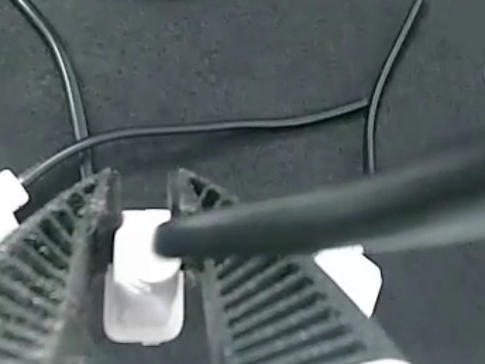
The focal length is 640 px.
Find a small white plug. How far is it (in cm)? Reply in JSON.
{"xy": [143, 280], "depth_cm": 11.5}
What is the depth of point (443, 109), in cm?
24.4
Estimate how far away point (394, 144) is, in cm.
23.3
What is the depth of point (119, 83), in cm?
23.0
